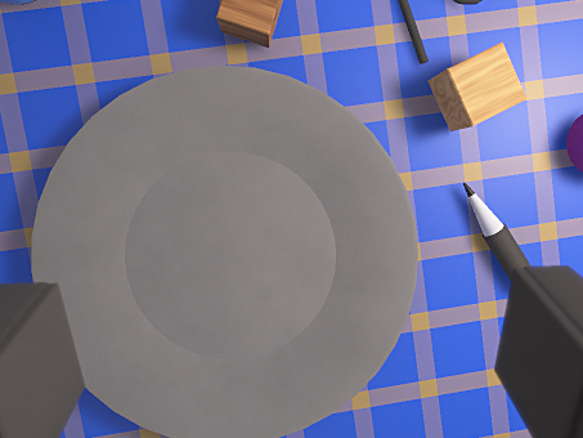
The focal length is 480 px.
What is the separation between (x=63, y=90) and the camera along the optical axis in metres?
0.322

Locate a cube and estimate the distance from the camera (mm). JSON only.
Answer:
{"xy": [250, 5], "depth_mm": 290}

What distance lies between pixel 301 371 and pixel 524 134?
228 mm

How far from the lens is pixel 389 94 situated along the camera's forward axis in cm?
33.1

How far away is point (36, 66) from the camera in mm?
320

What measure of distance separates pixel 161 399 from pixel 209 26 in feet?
0.823

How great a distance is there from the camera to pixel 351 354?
33.0 centimetres

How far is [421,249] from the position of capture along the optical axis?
0.341m

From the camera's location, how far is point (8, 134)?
0.323m

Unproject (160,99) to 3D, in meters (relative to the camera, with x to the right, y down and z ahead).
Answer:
(-0.083, -0.075, 0.308)

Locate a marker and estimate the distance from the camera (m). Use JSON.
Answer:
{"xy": [497, 236], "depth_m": 0.326}

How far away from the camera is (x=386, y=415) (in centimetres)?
35.1

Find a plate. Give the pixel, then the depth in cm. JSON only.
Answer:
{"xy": [227, 254], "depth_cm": 33.2}

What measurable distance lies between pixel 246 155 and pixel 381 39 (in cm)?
12.1

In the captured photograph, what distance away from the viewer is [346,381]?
0.328 m

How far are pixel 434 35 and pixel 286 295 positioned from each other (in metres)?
0.205

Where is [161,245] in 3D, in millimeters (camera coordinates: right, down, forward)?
(-87, 18, 330)
